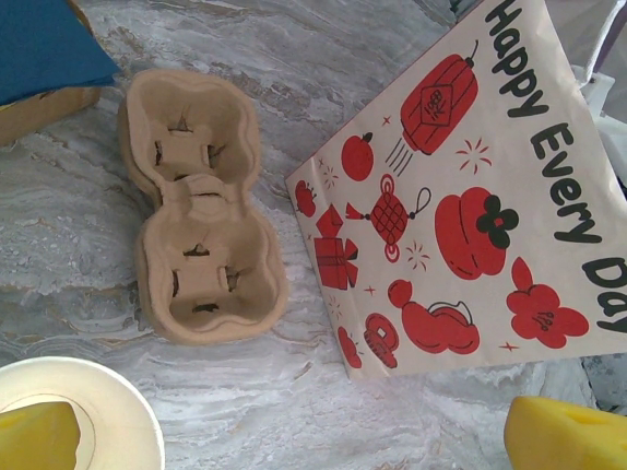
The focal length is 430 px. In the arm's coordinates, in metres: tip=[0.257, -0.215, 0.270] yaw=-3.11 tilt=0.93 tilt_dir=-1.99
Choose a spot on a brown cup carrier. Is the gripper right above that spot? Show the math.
Brown cup carrier: at (213, 281)
Spot straight below the gripper: (160, 423)
Offset right in the picture: about 0.064 m
Offset up in the picture: about 0.109 m
Picture right, in the arm's axes = (cos(yaw), sin(yaw)) = (cos(-3.11), sin(-3.11)) = (-1.000, -0.032)
Picture up, in the arm's axes = (-sin(yaw), cos(yaw)) = (0.032, -1.000)
Move = offset right * picture right + offset up * picture up = 0.064 * (-1.000, -0.032) + 0.109 * (0.032, -1.000) = (-0.061, -0.111) m
New position = tip + move = (0.257, -0.215) + (-0.061, -0.111) = (0.196, -0.326) m
Distance to move = sqrt((-0.061)^2 + (-0.111)^2) = 0.127 m
Lined up (within 0.02 m)? 0.127 >= 0.02, so no
